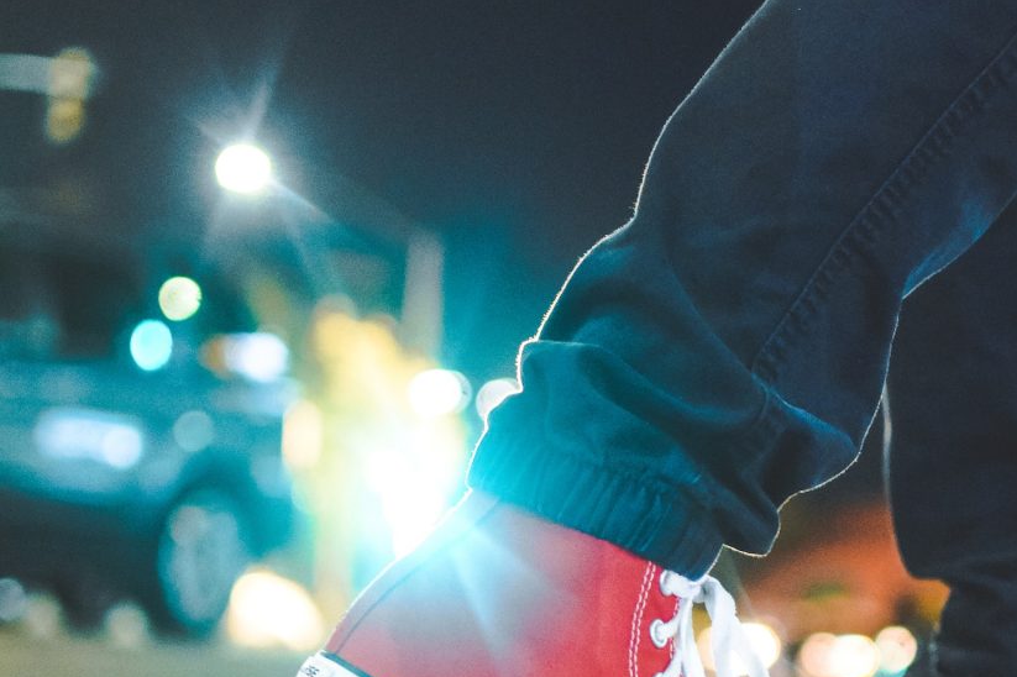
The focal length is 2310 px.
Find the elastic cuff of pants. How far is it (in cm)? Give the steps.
Position in the image: (599, 505)
Edge pixels: (475, 457), (719, 549)
Apparent size = sqrt((719 - 475)^2 + (549 - 457)^2) = 261 px
Real size ≈ 10.7 cm
Depth = focal length * real size / apparent size = 2310 * 10.7 / 261 = 94.7 cm
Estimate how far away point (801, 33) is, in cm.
94.1
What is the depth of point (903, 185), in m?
0.949
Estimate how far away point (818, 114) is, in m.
0.935
